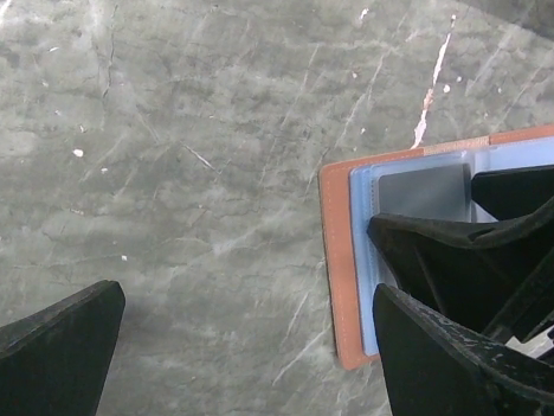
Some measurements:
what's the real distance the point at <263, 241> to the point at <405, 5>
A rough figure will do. 13 centimeters.
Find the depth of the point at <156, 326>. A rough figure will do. 20 centimeters.
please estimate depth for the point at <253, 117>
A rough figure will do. 20 centimeters.
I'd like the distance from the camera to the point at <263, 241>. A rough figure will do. 21 centimeters.
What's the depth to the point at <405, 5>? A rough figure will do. 22 centimeters.
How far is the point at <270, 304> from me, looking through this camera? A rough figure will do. 22 centimeters.
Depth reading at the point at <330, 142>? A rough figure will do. 22 centimeters.
